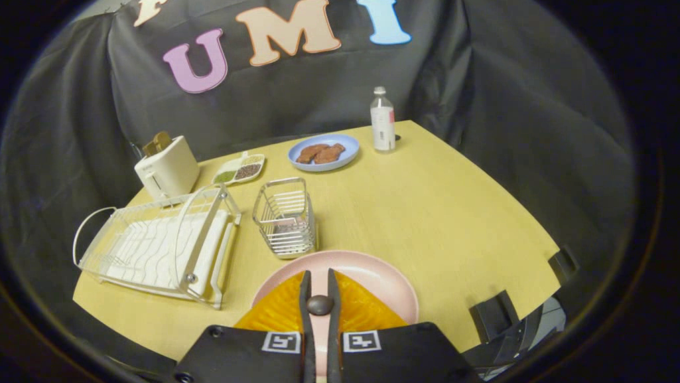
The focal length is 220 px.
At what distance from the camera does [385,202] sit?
1.376ft

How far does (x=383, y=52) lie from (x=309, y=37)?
0.925 ft

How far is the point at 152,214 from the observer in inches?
18.30

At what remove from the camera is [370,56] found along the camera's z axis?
65.6cm

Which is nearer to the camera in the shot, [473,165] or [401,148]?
[473,165]

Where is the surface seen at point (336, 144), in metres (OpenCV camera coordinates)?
(-0.008, -0.155, 0.614)

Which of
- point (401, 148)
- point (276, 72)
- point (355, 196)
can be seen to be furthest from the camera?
point (276, 72)

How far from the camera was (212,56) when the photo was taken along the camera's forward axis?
57.8cm

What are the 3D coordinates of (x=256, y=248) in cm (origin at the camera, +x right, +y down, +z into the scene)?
(-14.8, 11.8, 35.8)

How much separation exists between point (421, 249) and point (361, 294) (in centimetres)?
24.2

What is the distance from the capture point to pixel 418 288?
10.50 inches

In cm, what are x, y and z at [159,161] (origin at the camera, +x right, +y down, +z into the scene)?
(-46.9, -9.0, 42.0)

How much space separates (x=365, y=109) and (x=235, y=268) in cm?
74.7

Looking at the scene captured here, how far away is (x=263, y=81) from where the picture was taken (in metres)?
0.69

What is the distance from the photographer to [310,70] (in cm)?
68.4

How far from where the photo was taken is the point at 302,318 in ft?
0.28

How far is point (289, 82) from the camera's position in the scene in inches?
27.79

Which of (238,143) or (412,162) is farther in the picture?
(238,143)

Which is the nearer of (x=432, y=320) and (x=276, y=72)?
(x=432, y=320)

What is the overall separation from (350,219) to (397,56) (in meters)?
0.72

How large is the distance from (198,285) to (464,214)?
47.5 centimetres

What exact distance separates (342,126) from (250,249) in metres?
0.65

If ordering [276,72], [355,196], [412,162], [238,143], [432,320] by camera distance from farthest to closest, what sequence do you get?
1. [238,143]
2. [276,72]
3. [412,162]
4. [355,196]
5. [432,320]
